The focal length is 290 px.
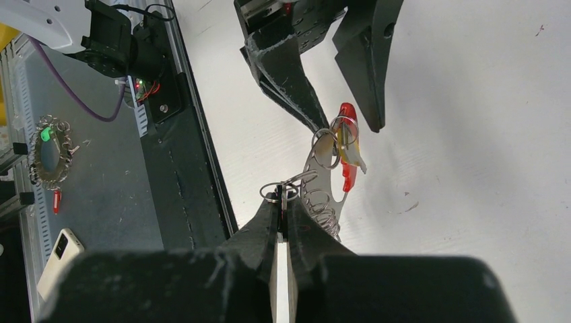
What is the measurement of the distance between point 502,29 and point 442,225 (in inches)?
8.36

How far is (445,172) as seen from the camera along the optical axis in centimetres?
31.3

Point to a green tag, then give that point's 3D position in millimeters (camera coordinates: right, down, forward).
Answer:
(46,134), at (-550, -67, 660)

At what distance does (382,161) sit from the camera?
0.341 meters

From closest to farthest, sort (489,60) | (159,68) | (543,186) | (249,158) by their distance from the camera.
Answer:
(543,186) → (489,60) → (249,158) → (159,68)

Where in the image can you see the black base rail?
(175, 155)

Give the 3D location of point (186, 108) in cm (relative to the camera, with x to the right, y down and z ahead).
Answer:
(-16.6, -9.3, 48.2)

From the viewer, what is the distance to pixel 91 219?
57.9 centimetres

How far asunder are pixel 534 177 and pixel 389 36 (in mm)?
230

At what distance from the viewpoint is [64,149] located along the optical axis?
24.66 inches

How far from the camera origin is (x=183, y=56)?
1.610 ft

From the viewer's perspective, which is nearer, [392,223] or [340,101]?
[392,223]

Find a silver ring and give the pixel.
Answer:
(279,191)

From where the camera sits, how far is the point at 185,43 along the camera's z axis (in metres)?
0.491

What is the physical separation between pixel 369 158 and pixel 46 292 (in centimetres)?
74.4

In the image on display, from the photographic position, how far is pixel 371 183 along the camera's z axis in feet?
1.136

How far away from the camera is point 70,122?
0.627 metres

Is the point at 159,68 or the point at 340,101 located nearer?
the point at 340,101

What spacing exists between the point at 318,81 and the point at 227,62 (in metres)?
0.157

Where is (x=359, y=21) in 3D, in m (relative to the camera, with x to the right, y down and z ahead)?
(0.042, -0.080, 0.163)
